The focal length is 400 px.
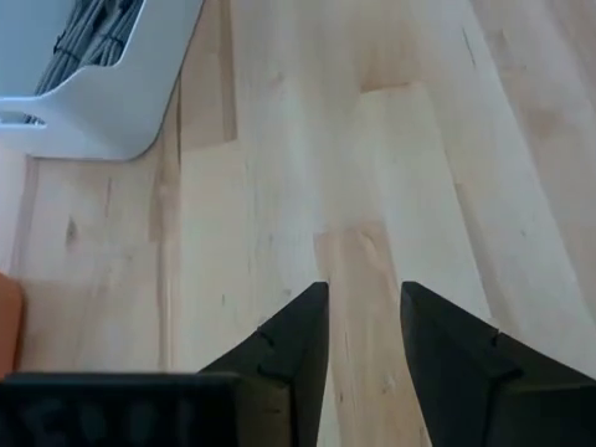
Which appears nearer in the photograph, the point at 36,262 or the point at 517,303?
the point at 517,303

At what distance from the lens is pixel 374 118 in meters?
0.26

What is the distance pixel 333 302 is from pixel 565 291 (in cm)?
12.1

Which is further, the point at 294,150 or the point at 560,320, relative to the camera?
the point at 294,150

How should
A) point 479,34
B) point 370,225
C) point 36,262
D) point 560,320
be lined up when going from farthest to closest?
1. point 36,262
2. point 479,34
3. point 370,225
4. point 560,320

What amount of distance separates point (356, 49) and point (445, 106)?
7.9 cm

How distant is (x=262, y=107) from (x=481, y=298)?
7.52 inches

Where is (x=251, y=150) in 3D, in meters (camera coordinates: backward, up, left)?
(-0.277, 0.049, 0.031)

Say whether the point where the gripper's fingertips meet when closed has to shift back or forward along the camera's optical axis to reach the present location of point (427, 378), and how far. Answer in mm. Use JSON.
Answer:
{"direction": "back", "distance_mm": 28}

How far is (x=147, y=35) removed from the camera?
0.909ft

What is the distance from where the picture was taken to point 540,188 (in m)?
0.22

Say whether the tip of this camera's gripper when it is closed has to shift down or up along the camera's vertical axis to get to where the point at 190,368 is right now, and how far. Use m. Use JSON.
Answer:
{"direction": "down", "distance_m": 0.063}

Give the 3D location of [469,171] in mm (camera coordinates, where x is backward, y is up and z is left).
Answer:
(-231, 30, -102)

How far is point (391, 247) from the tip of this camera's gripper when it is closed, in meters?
0.12

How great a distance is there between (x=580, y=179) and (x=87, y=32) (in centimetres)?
38.2

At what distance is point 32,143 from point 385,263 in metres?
0.26

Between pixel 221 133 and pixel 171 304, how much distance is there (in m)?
0.12

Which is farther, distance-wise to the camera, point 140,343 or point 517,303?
point 140,343

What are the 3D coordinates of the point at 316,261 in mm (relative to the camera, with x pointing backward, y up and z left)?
(-237, -22, -11)

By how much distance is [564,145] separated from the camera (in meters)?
0.22

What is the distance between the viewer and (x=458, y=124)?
0.24 meters

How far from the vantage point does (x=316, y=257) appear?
0.24 metres

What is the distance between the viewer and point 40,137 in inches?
10.92

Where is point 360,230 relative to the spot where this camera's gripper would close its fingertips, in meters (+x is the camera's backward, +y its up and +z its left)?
(-0.128, 0.016, -0.020)

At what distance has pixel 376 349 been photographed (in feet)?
0.69

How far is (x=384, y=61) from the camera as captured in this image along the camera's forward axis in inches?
10.84

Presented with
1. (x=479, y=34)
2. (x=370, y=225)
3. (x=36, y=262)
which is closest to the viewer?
(x=370, y=225)
